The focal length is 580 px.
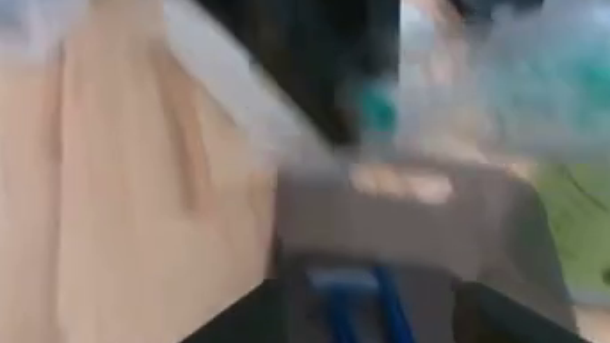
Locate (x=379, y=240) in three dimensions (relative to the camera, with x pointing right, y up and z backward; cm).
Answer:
(4.5, -4.2, -34.5)

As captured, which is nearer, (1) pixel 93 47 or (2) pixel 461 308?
(2) pixel 461 308

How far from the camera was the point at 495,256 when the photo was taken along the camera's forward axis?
328mm

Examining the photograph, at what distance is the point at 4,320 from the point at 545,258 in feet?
0.88

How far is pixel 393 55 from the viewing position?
149mm

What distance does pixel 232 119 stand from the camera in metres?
0.43

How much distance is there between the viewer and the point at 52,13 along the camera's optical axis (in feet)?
1.62

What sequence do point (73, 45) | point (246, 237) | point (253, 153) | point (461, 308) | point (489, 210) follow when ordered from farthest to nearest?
1. point (73, 45)
2. point (253, 153)
3. point (246, 237)
4. point (489, 210)
5. point (461, 308)

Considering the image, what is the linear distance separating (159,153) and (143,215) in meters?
0.06

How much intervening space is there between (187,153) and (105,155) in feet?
0.17

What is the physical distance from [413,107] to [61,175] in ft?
0.92

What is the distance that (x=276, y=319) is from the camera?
3.50 inches

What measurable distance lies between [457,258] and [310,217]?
0.311ft

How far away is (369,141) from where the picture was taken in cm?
15.0

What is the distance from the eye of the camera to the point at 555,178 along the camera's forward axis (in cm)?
33.3

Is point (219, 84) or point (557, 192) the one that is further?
point (219, 84)

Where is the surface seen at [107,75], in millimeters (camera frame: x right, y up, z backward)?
(-148, 72, -445)

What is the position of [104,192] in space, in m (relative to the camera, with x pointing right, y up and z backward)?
(-0.123, -0.014, -0.361)

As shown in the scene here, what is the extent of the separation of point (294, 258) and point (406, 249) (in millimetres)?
69

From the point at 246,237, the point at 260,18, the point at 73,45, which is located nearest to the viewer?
the point at 260,18

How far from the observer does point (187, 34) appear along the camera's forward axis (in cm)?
44.4

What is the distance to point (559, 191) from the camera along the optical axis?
1.083 ft

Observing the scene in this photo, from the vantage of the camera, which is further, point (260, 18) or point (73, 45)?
point (73, 45)
